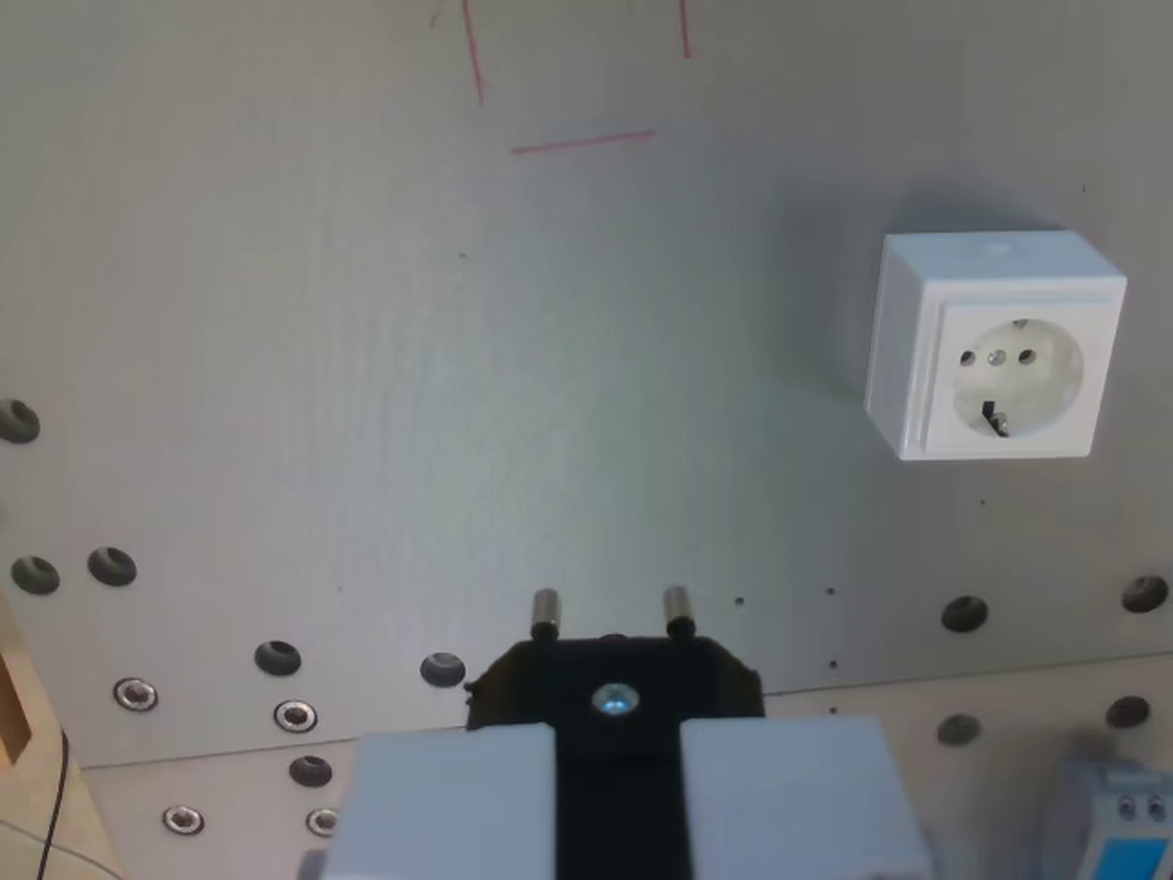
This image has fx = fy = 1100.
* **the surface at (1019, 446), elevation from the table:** 0.050 m
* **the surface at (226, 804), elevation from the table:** 0.000 m
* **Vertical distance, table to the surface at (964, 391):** 0.035 m
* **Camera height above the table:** 0.362 m
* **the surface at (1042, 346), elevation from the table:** 0.036 m
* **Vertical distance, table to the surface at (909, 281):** 0.034 m
